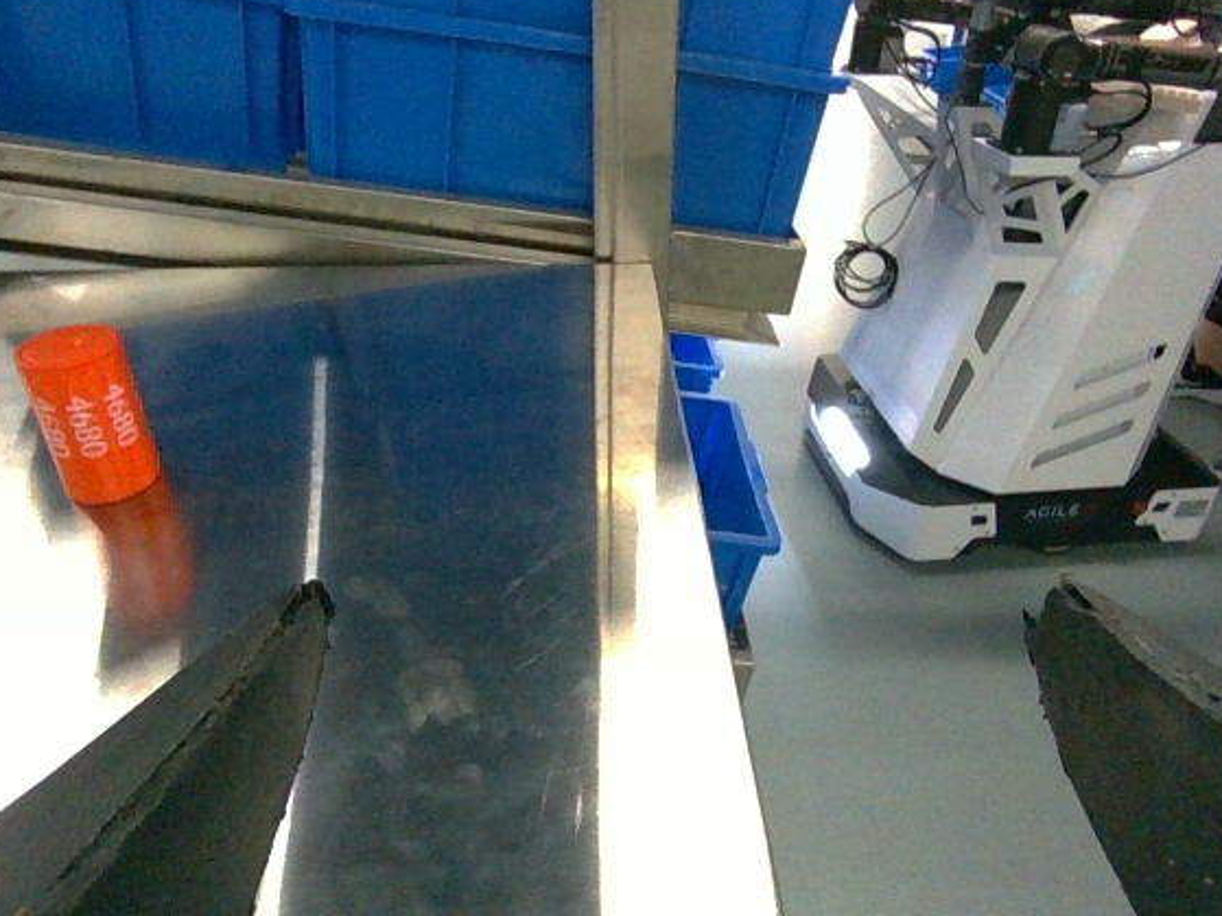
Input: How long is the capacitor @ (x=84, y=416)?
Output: 3.6 in
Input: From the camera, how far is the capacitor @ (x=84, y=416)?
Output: 16.8 in
